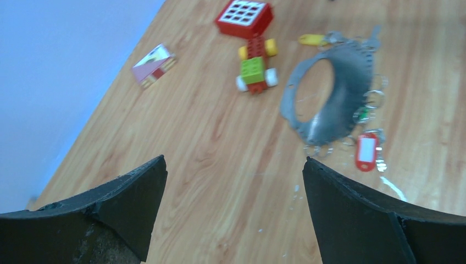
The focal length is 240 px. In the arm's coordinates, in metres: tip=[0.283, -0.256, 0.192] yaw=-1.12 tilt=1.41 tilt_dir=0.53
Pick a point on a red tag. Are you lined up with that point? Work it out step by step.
Red tag: at (366, 151)
Going straight down, the gripper lands at: (295, 212)
Gap right in the picture ≈ 0.095 m
Gap up in the picture ≈ 0.065 m
Picture right, in the arm's axes = (cos(yaw), sin(yaw)) = (cos(-1.12), sin(-1.12)) = (0.436, -0.900)
Picture up, in the arm's axes = (-sin(yaw), cos(yaw)) = (0.900, 0.436)
Move = gap right · picture right + gap up · picture up = 0.095 · (0.436, -0.900) + 0.065 · (0.900, 0.436) = (0.100, -0.057) m
Goal = tip + move = (0.283, -0.256) + (0.100, -0.057) = (0.383, -0.313) m
Distance to move = √(0.100² + (-0.057)²) = 0.115 m
Lined up (within 0.02 m)? 0.115 ≥ 0.02, so no
